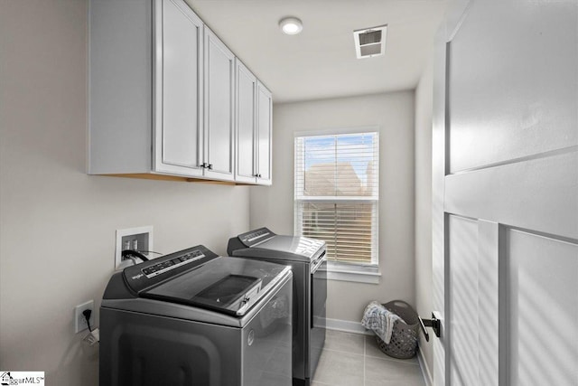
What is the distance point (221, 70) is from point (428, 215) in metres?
1.80

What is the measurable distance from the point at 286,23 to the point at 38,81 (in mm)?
1234

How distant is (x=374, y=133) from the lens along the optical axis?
2871mm

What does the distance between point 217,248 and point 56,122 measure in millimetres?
1482

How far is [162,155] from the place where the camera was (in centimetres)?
129

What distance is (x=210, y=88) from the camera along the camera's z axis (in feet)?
5.61

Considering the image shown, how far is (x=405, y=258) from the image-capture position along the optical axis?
2758mm

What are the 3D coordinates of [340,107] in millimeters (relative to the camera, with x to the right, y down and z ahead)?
(544, -900, 2949)

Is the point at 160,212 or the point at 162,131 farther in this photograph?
the point at 160,212

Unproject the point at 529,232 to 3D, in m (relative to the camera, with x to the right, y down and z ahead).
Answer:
(0.40, 0.07, 0.47)

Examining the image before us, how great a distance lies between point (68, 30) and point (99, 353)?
141cm

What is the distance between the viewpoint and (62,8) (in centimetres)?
120

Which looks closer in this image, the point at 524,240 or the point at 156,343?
the point at 524,240

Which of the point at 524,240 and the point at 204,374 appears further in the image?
the point at 204,374

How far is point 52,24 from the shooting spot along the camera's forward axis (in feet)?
3.83

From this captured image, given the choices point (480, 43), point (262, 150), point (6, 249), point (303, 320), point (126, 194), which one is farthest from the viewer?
point (262, 150)

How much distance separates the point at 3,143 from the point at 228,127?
44.9 inches

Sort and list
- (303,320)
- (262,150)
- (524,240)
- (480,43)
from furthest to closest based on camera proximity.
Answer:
1. (262,150)
2. (303,320)
3. (480,43)
4. (524,240)

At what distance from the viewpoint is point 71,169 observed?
125 centimetres

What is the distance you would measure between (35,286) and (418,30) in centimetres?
234

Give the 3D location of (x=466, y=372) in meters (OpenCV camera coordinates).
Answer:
(0.45, 0.45, 0.71)

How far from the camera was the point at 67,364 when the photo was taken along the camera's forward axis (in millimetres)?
1215

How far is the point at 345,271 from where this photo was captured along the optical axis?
2918 mm
